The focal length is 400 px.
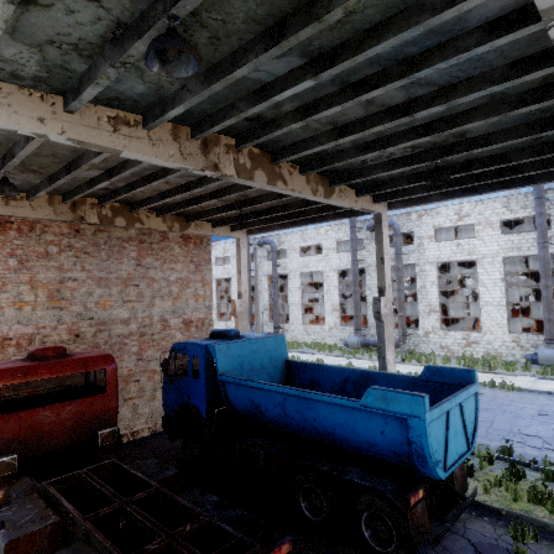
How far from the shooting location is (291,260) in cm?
3986

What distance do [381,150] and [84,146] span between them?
569cm

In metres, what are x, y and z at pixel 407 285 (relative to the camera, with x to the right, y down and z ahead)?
(24.95, 1.40, 75.50)

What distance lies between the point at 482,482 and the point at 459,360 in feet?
55.4

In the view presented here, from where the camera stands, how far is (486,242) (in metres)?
27.3

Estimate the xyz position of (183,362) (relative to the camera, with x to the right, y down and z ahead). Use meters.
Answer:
(-3.77, 3.44, 16.16)

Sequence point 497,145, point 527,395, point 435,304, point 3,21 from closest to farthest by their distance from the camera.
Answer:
point 3,21
point 497,145
point 527,395
point 435,304

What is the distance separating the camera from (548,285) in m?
23.9

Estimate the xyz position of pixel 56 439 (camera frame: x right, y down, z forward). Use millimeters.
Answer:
(-5041, 3698, 9221)

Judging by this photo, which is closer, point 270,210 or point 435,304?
point 270,210

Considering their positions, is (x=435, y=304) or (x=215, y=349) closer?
(x=215, y=349)

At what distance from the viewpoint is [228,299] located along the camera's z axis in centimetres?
6225

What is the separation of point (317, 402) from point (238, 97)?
6.26 meters

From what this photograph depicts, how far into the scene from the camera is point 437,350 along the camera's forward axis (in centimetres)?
2978

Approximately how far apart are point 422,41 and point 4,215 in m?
11.7

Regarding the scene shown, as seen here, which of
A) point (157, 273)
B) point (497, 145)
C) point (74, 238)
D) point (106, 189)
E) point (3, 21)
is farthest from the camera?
point (157, 273)

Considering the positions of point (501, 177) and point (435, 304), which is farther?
point (435, 304)

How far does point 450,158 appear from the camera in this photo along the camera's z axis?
370 inches

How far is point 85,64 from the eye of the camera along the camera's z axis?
5.16 m

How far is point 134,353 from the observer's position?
14.7 meters

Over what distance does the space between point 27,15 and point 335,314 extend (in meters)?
33.5

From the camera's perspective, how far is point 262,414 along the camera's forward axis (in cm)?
1012

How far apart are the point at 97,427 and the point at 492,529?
9217mm
